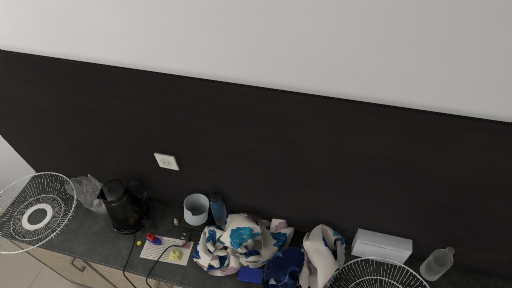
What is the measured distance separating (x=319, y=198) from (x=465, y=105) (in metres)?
0.598

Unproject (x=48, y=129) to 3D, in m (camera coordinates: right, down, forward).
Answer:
(-0.847, -0.059, 1.399)

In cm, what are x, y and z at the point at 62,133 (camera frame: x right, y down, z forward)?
(-78.7, -4.3, 139.3)

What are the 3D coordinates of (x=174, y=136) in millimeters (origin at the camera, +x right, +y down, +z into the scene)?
(-285, -26, 1197)

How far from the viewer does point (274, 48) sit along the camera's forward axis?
0.823m

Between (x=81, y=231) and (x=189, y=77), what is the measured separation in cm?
102.8

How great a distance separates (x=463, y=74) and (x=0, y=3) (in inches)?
47.20

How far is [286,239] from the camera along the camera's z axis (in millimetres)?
1413

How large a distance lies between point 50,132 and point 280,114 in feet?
3.344

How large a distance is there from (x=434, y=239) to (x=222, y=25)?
3.524ft

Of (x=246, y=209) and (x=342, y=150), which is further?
(x=246, y=209)

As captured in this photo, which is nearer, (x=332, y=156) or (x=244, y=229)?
(x=332, y=156)

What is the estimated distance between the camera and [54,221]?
1595 millimetres

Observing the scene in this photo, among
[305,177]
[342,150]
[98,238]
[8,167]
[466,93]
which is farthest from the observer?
[8,167]

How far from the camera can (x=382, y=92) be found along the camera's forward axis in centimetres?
83.8

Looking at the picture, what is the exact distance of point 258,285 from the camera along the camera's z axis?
4.490 feet

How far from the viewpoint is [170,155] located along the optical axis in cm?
130.2

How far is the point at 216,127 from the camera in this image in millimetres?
1095

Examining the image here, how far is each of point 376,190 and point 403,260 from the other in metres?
0.416

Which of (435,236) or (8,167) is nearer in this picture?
(435,236)

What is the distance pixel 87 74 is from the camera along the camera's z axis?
3.483 ft

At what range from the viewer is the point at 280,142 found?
1.068m

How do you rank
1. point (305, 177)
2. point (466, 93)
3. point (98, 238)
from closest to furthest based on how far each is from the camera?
point (466, 93) → point (305, 177) → point (98, 238)
